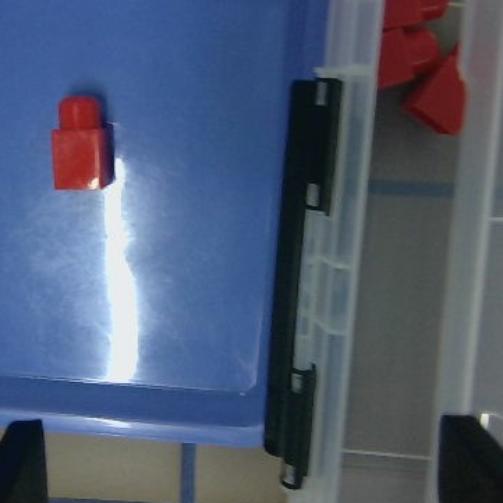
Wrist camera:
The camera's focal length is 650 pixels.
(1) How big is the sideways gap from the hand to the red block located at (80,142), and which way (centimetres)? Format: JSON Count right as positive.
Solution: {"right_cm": -8.1}
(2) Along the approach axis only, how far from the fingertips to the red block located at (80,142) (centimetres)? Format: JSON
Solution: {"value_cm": 24.6}
